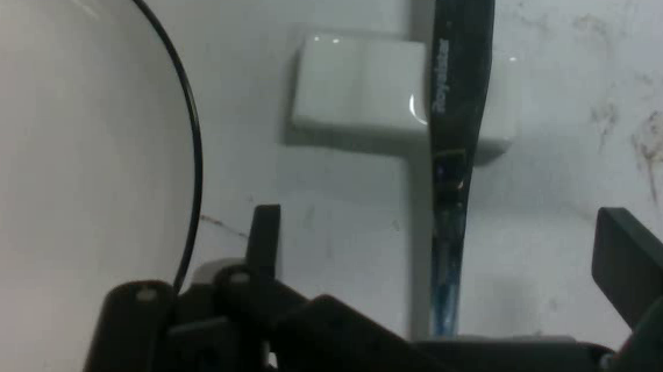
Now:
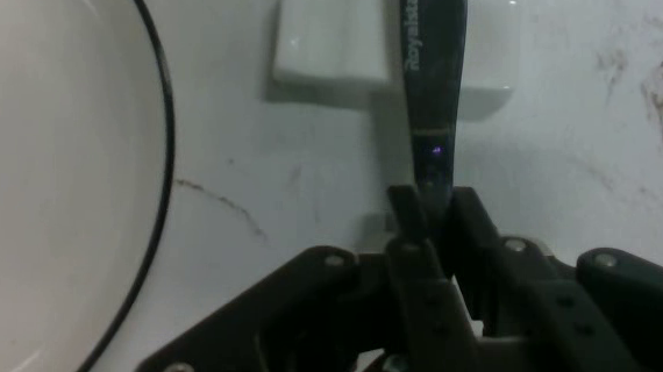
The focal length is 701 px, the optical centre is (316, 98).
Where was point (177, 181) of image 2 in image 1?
[201, 218]
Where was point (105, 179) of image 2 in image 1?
[134, 214]
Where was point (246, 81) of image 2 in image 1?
[266, 126]
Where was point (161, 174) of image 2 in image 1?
[186, 211]
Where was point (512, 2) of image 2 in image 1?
[512, 59]
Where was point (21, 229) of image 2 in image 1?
[56, 260]
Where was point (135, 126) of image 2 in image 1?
[164, 165]
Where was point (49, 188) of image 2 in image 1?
[83, 222]
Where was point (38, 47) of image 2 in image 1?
[77, 90]
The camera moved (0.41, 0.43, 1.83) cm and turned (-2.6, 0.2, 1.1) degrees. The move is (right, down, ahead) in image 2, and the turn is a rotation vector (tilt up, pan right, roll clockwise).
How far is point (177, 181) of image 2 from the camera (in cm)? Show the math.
Same point in image 1: (201, 218)
Lens distortion: small
Without the rotation = (201, 218) rotated by (2.6, -0.2, -1.1) degrees = (201, 188)
Disparity in x = 201 - 177 = 24 px
Pixels from centre = 201 - 316 = -115 px
Depth = (focal length × move right - pixels from centre × move ahead) / disparity = (701 × 0.41 - (-115) × 1.83) / 24 = (287.41 - (-210.45)) / 24 = 497.86 / 24 = 20.7 cm
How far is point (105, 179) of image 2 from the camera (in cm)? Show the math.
Same point in image 1: (134, 214)
Lens distortion: small
Without the rotation = (134, 214) rotated by (2.6, -0.2, -1.1) degrees = (135, 185)
Disparity in x = 135 - 105 = 30 px
Pixels from centre = 135 - 316 = -181 px
Depth = (focal length × move right - pixels from centre × move ahead) / disparity = (701 × 0.41 - (-181) × 1.83) / 30 = (287.41 - (-331.23)) / 30 = 618.64 / 30 = 20.6 cm
